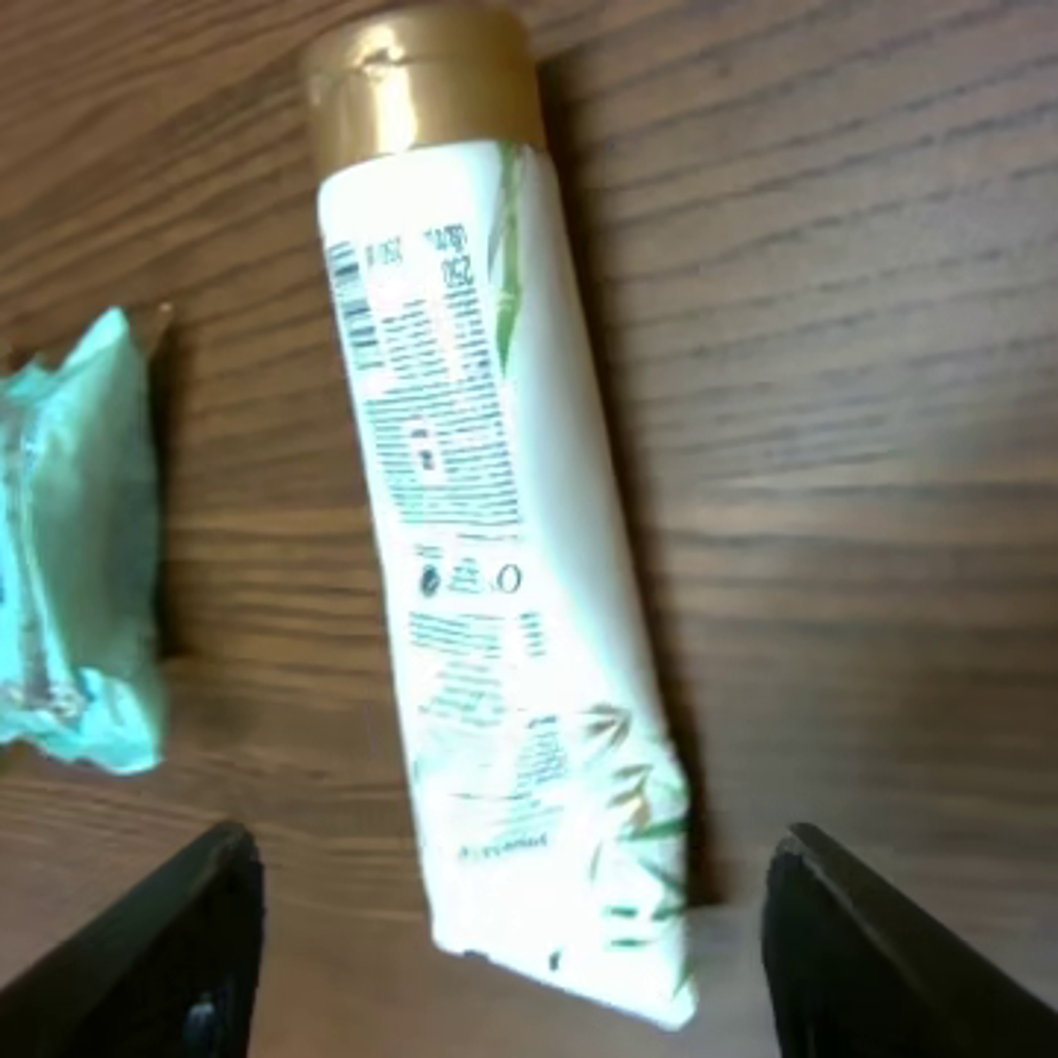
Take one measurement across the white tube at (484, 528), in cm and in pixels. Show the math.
Real size ≈ 5.2 cm
Edges: (377, 545), (618, 507)
Apparent size = √((618 - 377)² + (545 - 507)²) = 244 px
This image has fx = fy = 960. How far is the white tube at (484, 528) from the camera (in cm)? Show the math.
Depth = focal length · real size / apparent size = 960 · 5.2 / 244 = 20.5 cm
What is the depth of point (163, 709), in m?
0.25
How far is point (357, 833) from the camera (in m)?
0.26
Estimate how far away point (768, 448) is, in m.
0.20
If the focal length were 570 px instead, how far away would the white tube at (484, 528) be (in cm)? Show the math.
Depth = focal length · real size / apparent size = 570 · 5.2 / 244 = 12.1 cm
